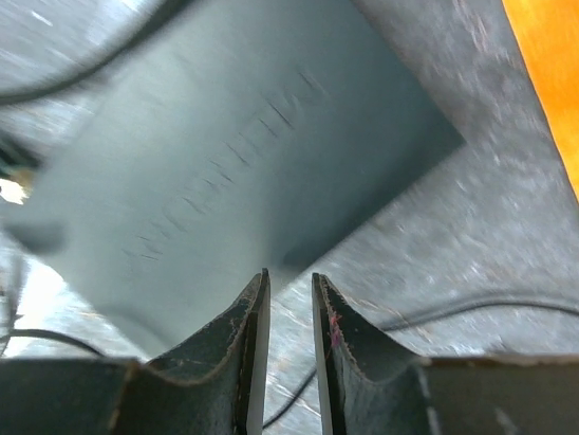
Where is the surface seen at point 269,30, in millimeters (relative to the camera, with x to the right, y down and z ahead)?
(-6, -61, 136)

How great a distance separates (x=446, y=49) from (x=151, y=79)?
0.356ft

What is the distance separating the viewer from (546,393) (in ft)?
0.104

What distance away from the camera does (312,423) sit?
22.0 centimetres

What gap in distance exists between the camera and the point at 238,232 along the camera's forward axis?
15.7cm

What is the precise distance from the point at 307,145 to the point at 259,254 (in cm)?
4.6

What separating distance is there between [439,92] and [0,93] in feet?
0.600

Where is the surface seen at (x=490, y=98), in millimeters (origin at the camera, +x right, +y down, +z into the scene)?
(77, -45, 156)

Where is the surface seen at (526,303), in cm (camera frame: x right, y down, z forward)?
(10.7, 3.8, 18.2)

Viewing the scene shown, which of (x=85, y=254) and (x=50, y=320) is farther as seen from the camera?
(x=50, y=320)

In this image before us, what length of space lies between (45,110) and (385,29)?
0.474 ft

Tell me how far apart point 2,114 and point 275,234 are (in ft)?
0.438

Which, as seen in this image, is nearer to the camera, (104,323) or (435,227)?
(435,227)

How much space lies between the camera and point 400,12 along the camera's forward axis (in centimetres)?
15.0

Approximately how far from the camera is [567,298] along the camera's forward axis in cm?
17.8

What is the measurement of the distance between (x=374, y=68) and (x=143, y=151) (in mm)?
88

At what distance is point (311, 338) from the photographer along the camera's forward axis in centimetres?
20.2

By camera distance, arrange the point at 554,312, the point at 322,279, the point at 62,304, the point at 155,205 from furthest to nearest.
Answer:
the point at 62,304, the point at 554,312, the point at 155,205, the point at 322,279

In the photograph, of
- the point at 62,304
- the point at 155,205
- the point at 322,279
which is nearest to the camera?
the point at 322,279

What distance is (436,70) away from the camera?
155mm

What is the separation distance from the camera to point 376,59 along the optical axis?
13.2 centimetres

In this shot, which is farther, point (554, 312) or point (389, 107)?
point (554, 312)

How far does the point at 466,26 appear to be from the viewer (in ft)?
0.489
